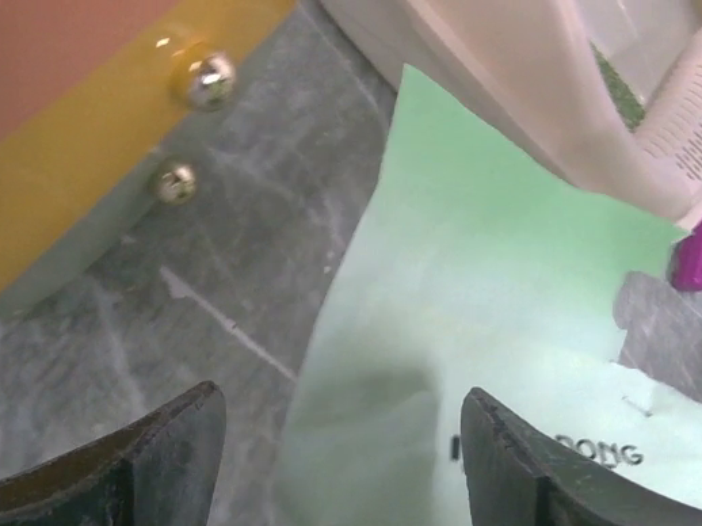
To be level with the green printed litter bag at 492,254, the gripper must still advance 1.8 inches.
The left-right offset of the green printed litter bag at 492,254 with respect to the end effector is 1.7 inches right.
